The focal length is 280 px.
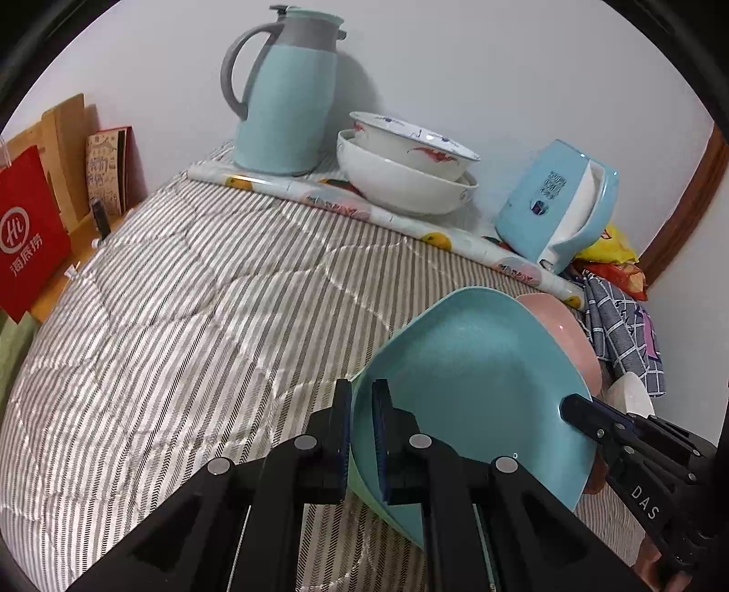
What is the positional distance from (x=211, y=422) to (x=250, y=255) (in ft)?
0.501

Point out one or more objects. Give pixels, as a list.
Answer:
- green plate (365, 492)

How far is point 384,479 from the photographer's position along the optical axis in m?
0.069

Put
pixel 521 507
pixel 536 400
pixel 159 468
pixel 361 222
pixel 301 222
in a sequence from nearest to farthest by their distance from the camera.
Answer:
pixel 521 507, pixel 159 468, pixel 536 400, pixel 301 222, pixel 361 222

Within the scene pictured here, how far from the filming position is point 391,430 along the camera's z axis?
0.280ft

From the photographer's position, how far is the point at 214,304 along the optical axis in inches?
7.96

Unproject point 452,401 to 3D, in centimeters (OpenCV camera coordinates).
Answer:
(5.6, 5.2, 16.0)

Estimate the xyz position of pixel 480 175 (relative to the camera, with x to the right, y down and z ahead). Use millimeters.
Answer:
(212, -250, 417)

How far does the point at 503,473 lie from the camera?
0.060m

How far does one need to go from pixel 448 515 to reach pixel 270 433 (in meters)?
0.136

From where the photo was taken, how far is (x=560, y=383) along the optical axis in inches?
5.75

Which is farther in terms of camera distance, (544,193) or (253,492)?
(544,193)

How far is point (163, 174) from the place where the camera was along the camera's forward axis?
0.446m

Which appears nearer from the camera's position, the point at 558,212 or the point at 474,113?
the point at 558,212

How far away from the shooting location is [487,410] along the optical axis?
0.161 m

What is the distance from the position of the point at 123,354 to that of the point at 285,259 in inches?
6.52

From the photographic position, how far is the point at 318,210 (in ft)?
1.002

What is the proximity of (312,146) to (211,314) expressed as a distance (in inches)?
10.53
